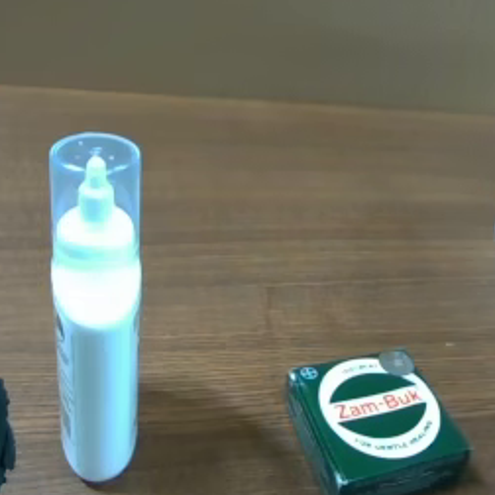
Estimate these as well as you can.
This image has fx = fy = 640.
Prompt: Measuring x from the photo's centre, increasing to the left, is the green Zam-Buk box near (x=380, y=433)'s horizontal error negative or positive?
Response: negative

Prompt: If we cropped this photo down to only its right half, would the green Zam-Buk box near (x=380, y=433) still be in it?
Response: yes

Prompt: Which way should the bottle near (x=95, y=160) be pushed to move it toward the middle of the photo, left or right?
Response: right

